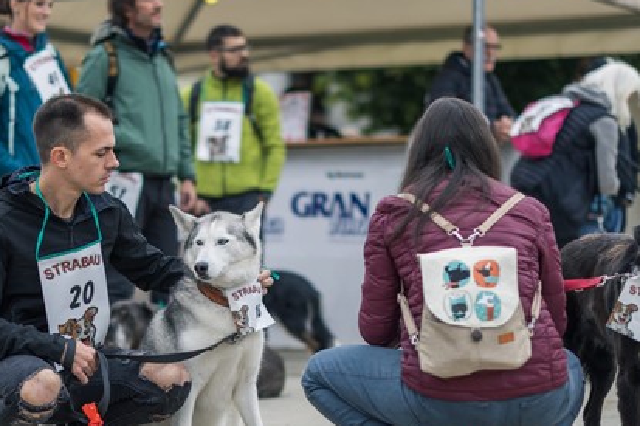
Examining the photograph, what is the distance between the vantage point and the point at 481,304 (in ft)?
14.3

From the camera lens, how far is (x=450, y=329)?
4.38m

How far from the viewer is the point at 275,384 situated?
8171 mm

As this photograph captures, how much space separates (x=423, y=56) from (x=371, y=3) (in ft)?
4.66

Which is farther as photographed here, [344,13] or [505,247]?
[344,13]

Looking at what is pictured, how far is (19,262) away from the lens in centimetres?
521

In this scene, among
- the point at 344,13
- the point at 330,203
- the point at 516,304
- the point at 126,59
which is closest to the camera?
the point at 516,304

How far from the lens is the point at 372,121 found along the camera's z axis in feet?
77.9

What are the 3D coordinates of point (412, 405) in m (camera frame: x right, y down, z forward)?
(0.28, 0.57, 4.59)

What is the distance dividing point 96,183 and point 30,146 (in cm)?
243

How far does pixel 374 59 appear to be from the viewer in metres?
14.6

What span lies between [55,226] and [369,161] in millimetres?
5452

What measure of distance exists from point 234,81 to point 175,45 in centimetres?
480

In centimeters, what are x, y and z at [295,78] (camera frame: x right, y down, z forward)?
(-27, -144, 1659)

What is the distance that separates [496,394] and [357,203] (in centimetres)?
620

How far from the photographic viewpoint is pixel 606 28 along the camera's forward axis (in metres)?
13.3

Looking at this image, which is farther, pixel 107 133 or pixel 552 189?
pixel 552 189

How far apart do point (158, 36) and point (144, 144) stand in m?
0.62

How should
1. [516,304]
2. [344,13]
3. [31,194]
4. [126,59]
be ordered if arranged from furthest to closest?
[344,13]
[126,59]
[31,194]
[516,304]

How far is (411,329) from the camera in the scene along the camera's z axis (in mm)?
4556

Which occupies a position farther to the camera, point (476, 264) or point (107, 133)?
point (107, 133)

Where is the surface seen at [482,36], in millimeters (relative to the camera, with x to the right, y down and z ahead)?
(951, -1032, 9067)

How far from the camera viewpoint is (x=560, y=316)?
4.76 meters
